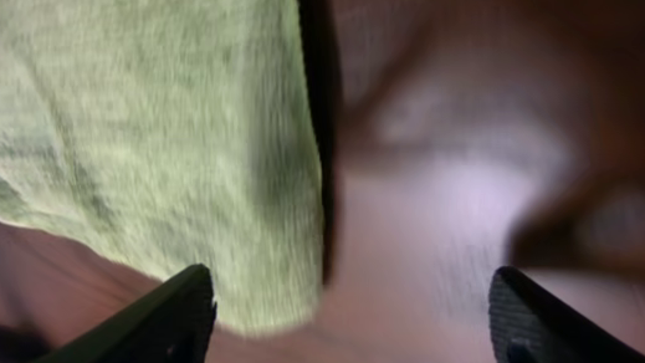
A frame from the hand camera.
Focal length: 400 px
To reach the green cloth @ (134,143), the hand has to go left.
The along-axis distance from the fingertips to the green cloth works out to 3in.
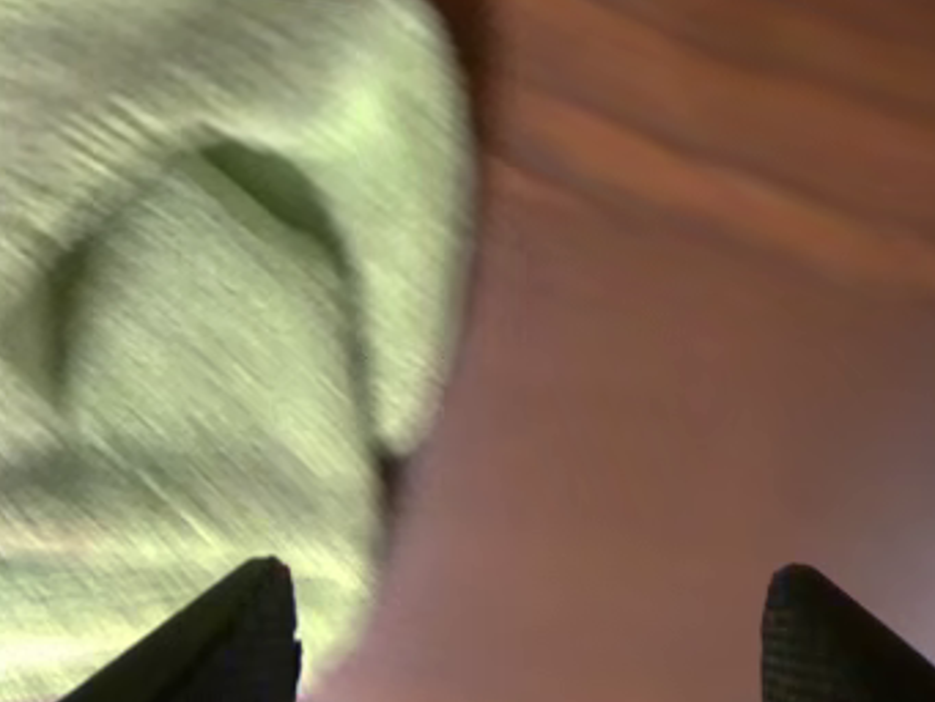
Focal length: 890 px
To reach the green cloth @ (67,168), the hand has to go left.
The along-axis distance from the fingertips to the green cloth works out to 5in.
